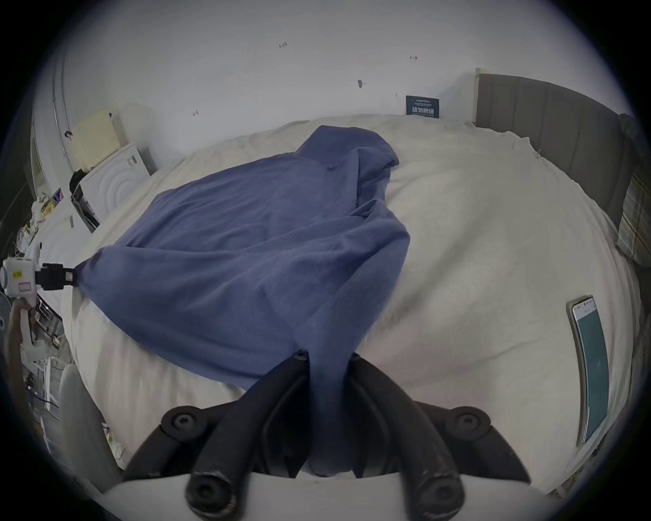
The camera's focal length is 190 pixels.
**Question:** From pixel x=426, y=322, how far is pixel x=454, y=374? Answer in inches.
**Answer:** 1.7

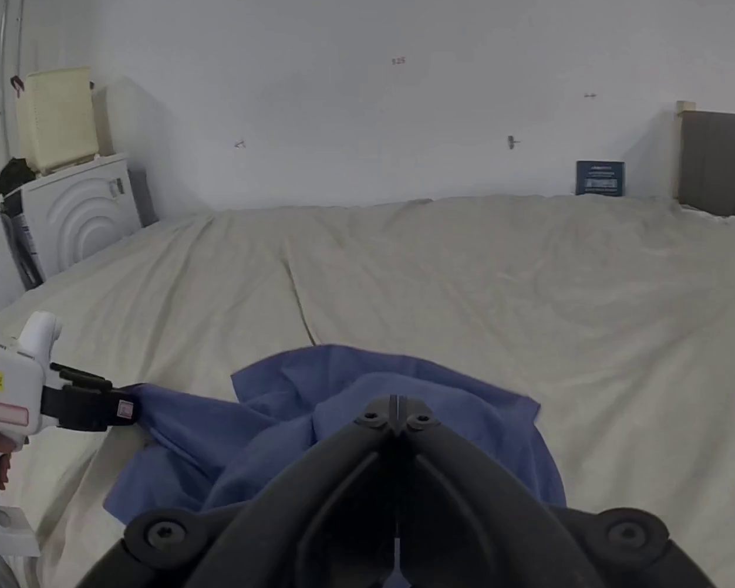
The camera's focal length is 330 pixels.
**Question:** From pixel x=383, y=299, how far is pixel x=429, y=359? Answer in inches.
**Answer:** 5.8

